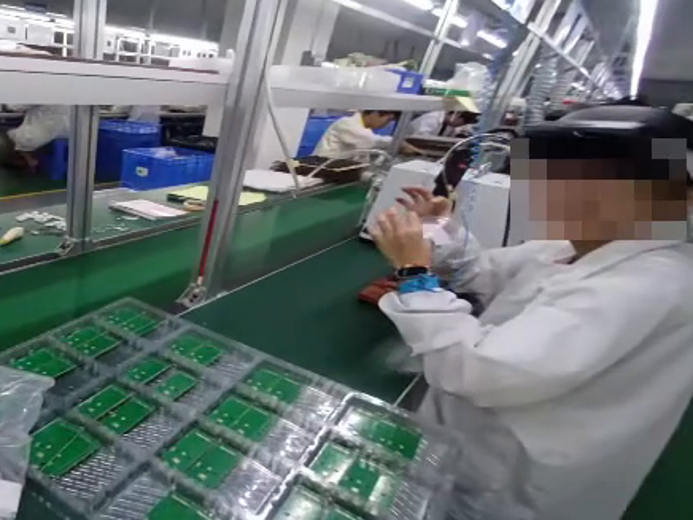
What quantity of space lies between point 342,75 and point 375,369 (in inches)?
29.94

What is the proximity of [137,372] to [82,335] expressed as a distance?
0.414 ft

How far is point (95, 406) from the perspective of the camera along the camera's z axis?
0.533 metres

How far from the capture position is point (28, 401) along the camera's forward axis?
448 mm

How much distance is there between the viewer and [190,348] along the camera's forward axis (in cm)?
70.8

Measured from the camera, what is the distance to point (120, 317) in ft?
2.384

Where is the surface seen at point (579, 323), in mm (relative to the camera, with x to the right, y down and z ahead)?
(262, 103, 780)

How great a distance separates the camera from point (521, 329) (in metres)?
0.809

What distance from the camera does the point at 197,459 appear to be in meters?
0.521

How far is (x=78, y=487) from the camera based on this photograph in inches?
16.93

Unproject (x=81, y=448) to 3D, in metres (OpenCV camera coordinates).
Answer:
(-0.265, 0.271, 0.474)

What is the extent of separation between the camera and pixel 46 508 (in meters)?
0.402

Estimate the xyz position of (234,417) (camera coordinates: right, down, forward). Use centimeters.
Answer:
(-12.8, 25.3, 60.2)

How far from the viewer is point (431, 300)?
0.848m
